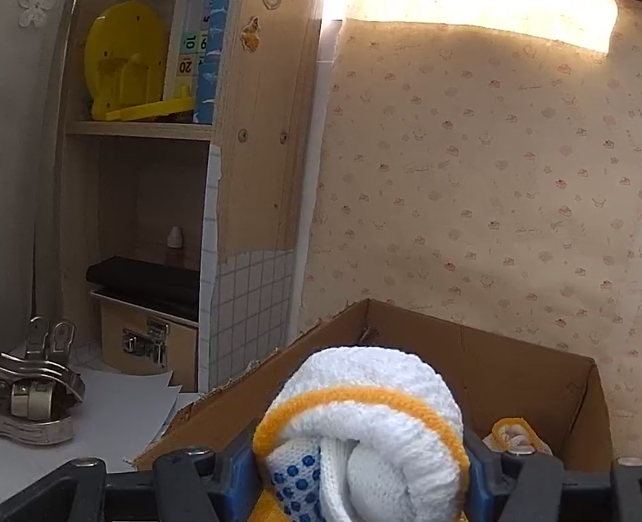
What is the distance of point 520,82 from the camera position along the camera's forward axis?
0.388 meters

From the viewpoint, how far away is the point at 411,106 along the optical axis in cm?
43.2

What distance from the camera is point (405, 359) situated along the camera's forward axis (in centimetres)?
12.7

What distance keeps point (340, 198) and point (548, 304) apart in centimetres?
21.3

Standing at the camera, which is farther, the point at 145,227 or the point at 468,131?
the point at 145,227

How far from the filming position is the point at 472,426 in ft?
1.448

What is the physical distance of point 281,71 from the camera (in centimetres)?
41.3

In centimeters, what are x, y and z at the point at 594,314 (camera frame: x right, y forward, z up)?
(23.5, 38.9, -4.3)

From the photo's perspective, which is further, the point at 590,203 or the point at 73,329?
the point at 73,329

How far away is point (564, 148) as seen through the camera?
38.2cm

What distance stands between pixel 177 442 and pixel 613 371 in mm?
369

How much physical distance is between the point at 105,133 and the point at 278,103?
0.160m

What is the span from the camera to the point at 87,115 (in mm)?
444

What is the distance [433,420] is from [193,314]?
373 mm

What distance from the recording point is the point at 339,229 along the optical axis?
0.480 meters

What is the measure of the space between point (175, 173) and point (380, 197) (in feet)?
0.764

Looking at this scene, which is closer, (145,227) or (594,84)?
(594,84)

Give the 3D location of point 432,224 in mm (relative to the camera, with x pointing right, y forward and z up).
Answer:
(98, 439, 32)

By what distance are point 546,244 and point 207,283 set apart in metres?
0.281

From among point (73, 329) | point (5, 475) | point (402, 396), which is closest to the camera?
point (402, 396)

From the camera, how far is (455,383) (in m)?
0.443

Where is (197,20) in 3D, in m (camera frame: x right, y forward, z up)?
(-0.132, 0.481, 0.254)

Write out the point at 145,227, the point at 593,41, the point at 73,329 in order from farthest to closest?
the point at 145,227 → the point at 73,329 → the point at 593,41
